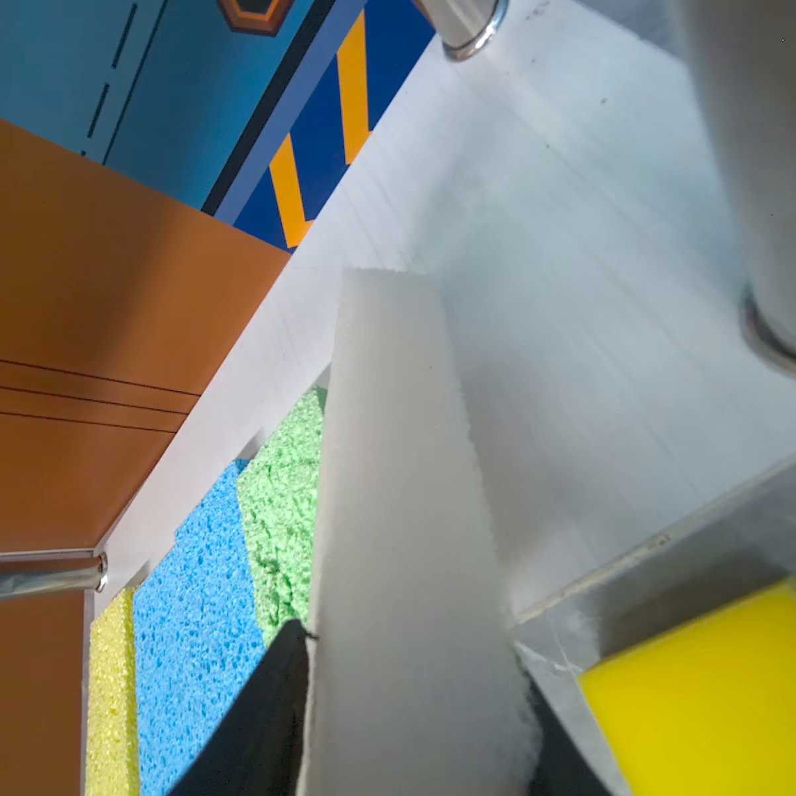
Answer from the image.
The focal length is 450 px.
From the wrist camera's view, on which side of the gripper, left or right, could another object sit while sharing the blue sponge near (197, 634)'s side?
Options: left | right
left
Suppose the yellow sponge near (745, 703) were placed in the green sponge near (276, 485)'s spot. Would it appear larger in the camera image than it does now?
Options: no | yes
no
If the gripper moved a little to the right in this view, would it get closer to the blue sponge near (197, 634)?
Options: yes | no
no
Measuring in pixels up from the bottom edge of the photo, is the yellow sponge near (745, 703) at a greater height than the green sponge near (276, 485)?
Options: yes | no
no
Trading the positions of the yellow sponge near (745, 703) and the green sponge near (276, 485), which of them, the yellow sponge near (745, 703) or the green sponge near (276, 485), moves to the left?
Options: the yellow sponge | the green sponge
the yellow sponge
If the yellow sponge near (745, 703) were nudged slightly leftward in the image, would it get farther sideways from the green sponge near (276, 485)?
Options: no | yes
no
